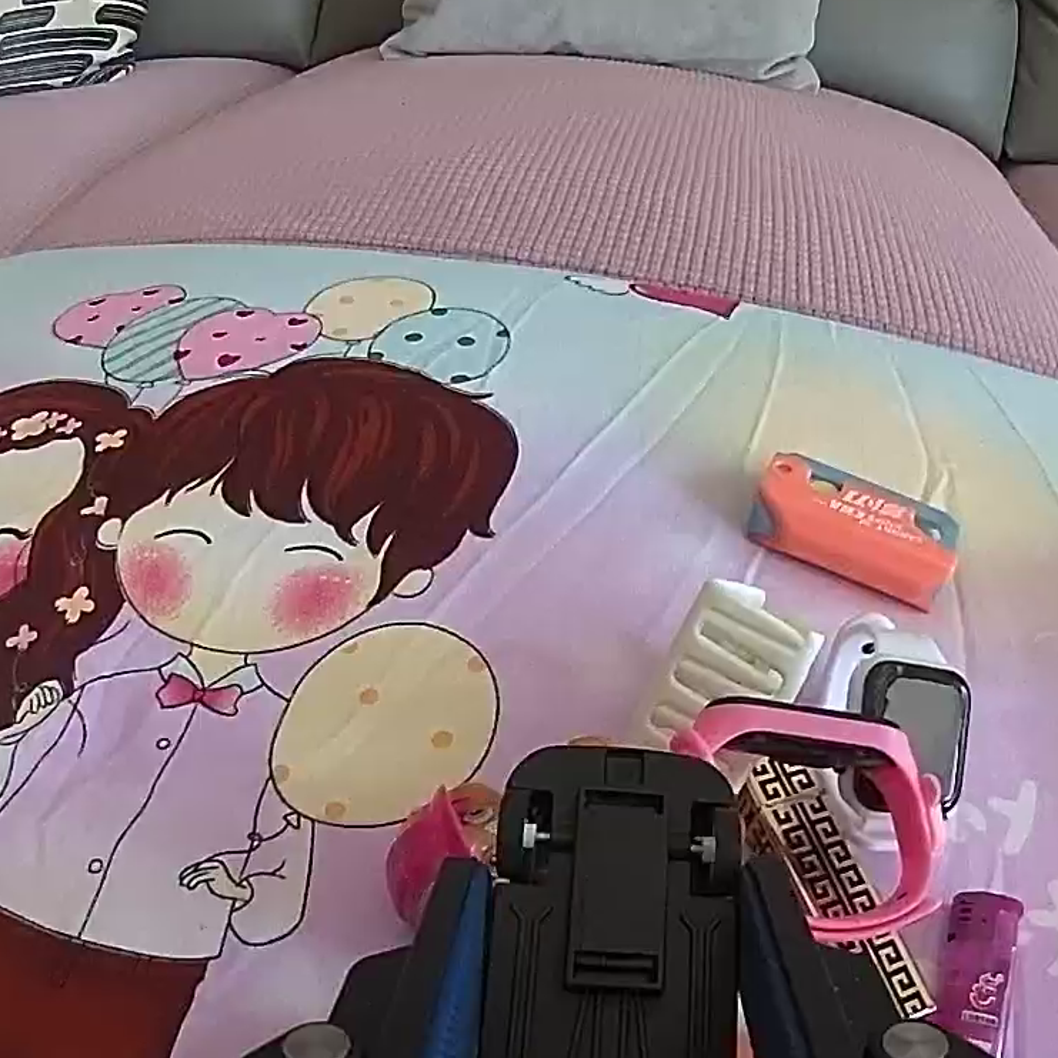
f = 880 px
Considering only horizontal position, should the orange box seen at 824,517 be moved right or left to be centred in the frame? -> Left
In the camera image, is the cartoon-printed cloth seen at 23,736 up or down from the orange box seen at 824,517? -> Down
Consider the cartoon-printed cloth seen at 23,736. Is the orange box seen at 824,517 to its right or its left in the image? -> Right
